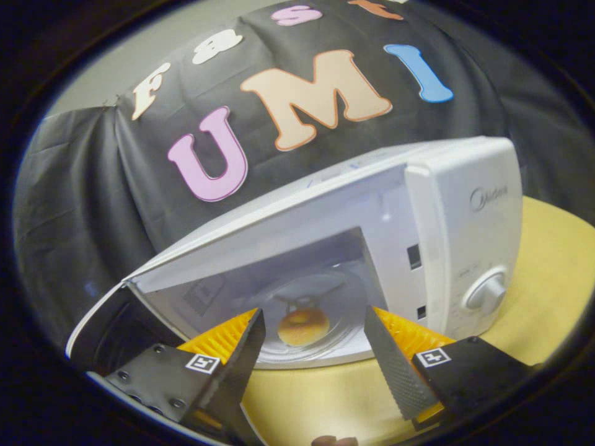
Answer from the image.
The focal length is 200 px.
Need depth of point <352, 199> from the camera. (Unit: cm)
12.0 cm.
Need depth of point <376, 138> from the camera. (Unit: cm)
51.5 cm.
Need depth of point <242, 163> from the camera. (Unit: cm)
56.2 cm.
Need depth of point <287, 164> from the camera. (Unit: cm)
56.8 cm.
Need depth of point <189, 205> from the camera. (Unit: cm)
59.7 cm.
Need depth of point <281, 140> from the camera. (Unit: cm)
53.8 cm.
